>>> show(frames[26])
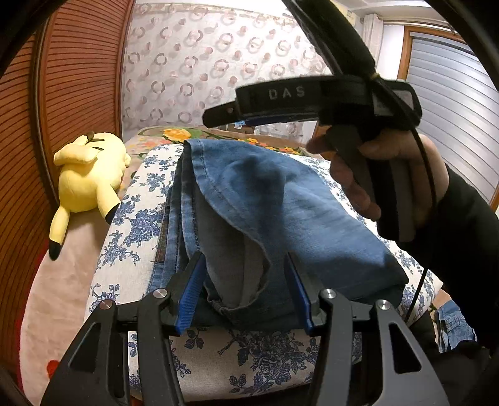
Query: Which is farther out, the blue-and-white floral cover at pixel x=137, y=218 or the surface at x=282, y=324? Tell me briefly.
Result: It's the blue-and-white floral cover at pixel x=137, y=218.
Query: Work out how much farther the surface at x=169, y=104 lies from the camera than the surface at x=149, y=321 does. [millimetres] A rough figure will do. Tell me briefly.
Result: About 1637 millimeters further away.
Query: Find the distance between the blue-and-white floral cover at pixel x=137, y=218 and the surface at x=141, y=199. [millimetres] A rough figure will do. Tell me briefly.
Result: Around 41 millimeters.
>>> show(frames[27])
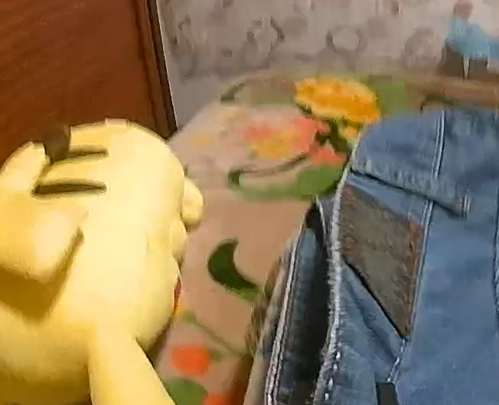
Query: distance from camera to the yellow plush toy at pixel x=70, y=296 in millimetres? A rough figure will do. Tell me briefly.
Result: Roughly 370 millimeters.
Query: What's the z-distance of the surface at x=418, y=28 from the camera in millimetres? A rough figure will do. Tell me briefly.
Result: About 1718 millimeters.
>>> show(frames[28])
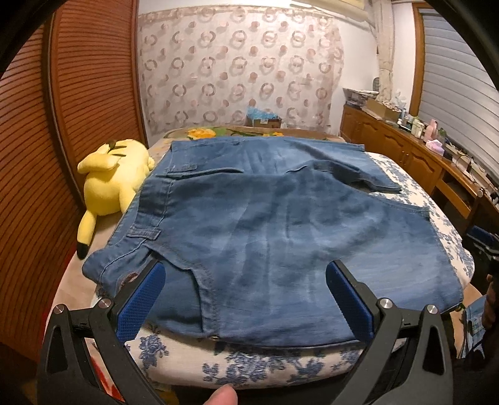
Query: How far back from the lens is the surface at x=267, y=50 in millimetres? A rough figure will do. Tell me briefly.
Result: The camera is 1482 millimeters from the surface at x=267, y=50.
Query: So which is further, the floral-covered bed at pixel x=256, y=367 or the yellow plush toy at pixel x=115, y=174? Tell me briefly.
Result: The yellow plush toy is the more distant one.
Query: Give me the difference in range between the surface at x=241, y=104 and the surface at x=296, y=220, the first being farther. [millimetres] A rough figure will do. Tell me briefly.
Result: 1621 millimeters.
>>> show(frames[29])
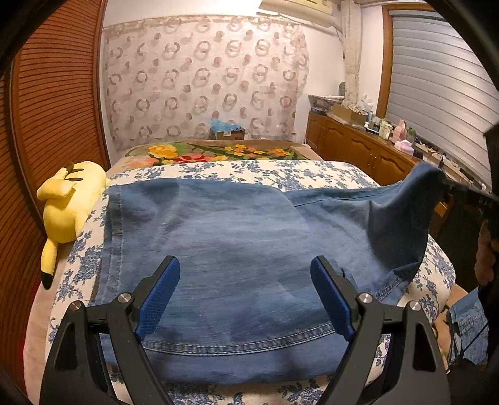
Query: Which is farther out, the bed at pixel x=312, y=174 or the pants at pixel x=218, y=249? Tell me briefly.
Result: Looks like the bed.
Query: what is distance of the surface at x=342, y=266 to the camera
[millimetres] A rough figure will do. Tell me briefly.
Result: I'd estimate 219 millimeters.
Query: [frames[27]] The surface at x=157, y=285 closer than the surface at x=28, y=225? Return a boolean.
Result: false
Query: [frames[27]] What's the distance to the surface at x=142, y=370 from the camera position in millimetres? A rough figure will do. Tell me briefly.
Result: 346 millimeters, roughly.
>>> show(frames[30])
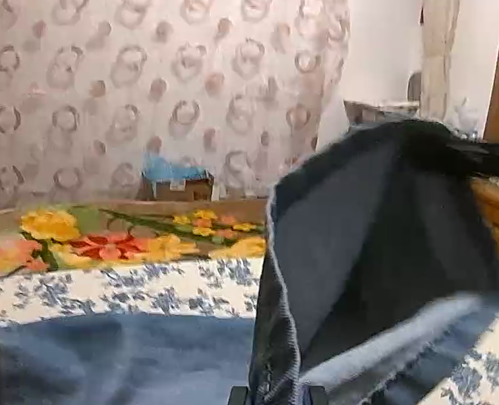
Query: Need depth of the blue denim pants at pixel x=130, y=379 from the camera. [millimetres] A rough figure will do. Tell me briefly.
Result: That's 239 millimeters.
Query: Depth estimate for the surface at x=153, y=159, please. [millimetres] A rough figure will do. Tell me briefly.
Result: Somewhere near 2122 millimeters.
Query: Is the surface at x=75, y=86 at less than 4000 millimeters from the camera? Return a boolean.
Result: true
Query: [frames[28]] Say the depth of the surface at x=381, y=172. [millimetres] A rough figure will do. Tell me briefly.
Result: 400 millimeters.
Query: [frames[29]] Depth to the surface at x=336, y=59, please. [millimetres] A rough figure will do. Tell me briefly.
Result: Maybe 1650 millimeters.
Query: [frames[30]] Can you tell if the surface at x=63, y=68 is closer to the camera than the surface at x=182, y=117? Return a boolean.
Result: true
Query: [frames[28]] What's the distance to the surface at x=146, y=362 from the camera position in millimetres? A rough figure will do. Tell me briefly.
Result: The surface at x=146, y=362 sits about 117 millimeters away.
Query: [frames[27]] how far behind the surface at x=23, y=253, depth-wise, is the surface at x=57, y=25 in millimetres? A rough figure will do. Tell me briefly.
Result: Just about 365 millimeters.
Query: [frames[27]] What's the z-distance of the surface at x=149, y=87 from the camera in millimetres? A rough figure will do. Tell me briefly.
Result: The camera is 1046 millimeters from the surface at x=149, y=87.
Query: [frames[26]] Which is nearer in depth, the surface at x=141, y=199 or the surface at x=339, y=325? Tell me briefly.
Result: That would be the surface at x=339, y=325.
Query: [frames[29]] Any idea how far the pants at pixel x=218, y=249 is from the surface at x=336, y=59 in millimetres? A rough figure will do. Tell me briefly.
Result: Best guess: 2691 millimeters.
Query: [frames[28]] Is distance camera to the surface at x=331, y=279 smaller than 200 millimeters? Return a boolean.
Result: true
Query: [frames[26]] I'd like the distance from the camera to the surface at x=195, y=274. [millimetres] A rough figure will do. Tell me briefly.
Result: It's roughly 95 millimeters from the lens.
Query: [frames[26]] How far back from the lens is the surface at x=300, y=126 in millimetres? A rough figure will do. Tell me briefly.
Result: Approximately 2144 millimeters.
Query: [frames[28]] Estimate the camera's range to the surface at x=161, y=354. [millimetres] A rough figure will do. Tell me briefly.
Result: Looks like 127 millimeters.
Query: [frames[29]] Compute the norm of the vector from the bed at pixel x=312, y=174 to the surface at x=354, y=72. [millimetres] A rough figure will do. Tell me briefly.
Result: Just about 2077 millimeters.
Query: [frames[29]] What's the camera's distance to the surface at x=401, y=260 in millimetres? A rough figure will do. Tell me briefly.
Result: It's about 198 millimeters away.
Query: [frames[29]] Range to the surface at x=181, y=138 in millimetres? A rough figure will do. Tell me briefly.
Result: Somewhere near 1911 millimeters.
